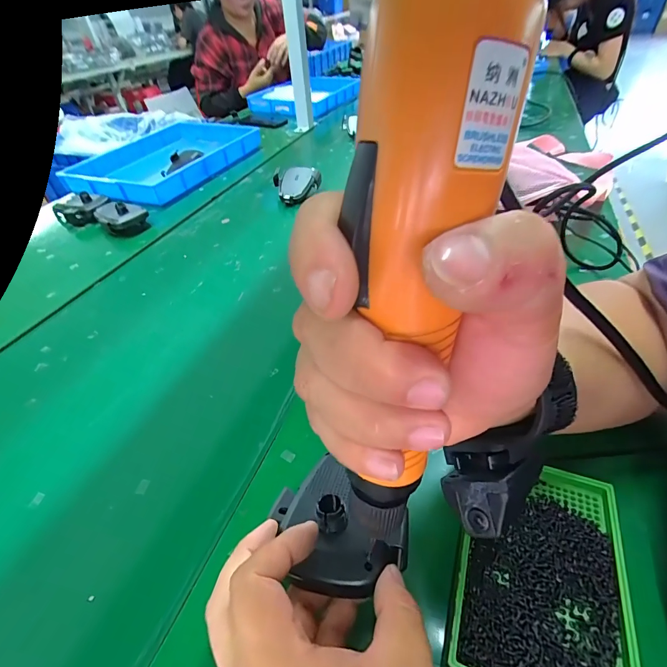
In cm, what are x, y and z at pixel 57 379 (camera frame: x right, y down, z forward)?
(-31.4, 5.2, 40.5)

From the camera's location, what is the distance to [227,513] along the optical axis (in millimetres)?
290

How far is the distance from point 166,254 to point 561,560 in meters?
0.626

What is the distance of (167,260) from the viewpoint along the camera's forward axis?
0.580 meters

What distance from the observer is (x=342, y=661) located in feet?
0.470

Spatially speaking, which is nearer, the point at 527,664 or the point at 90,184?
the point at 527,664

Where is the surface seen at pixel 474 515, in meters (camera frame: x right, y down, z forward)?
(0.068, 0.088, 0.172)

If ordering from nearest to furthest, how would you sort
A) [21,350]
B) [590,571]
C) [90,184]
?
1. [590,571]
2. [21,350]
3. [90,184]

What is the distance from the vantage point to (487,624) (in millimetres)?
203

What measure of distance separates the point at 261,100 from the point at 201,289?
899mm

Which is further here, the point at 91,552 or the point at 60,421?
the point at 60,421

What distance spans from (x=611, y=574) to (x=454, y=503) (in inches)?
4.97

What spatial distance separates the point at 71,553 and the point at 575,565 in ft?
1.270

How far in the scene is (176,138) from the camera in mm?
927

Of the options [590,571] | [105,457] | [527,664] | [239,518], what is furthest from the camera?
[105,457]

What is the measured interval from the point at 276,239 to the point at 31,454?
1.402ft

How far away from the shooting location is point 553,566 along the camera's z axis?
21.8cm

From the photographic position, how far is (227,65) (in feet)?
4.051

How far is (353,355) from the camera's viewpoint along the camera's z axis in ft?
0.350

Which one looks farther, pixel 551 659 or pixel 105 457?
pixel 105 457

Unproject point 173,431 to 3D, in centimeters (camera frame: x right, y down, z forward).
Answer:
(-17.0, 10.4, 37.8)

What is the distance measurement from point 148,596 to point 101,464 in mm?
127

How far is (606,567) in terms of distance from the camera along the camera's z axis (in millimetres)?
217
